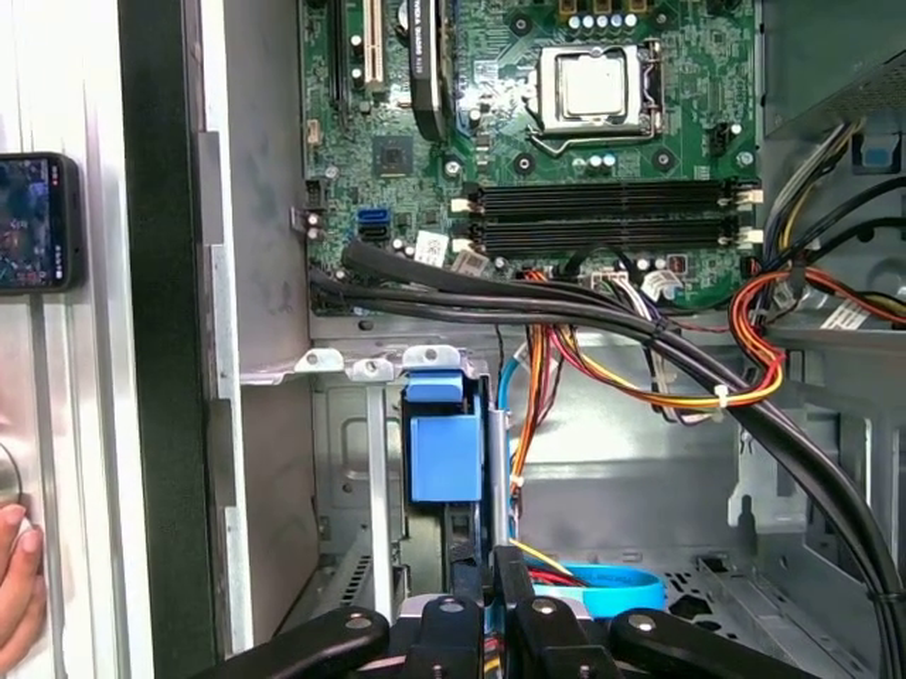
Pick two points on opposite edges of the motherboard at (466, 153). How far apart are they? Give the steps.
Actual span ≈ 24.7 cm
Endpoints: (303, 153), (755, 153)
Apparent span = 755 − 303 = 452 px
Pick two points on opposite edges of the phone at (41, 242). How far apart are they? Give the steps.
Actual span ≈ 7.9 cm
Endpoints: (41, 153), (41, 292)
Apparent span = 292 − 153 = 139 px
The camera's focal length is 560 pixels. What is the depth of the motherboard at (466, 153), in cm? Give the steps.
Depth = focal length × actual span / apparent span = 560 × 24.7 / 452 = 30.6 cm
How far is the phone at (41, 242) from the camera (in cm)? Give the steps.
Depth = focal length × actual span / apparent span = 560 × 7.9 / 139 = 31.8 cm
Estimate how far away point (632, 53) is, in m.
0.30
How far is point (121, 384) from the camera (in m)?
0.34
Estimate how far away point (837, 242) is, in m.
0.31
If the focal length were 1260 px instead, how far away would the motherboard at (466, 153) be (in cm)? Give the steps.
Depth = focal length × actual span / apparent span = 1260 × 24.7 / 452 = 68.9 cm
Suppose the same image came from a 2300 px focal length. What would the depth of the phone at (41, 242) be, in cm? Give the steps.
Depth = focal length × actual span / apparent span = 2300 × 7.9 / 139 = 130.7 cm
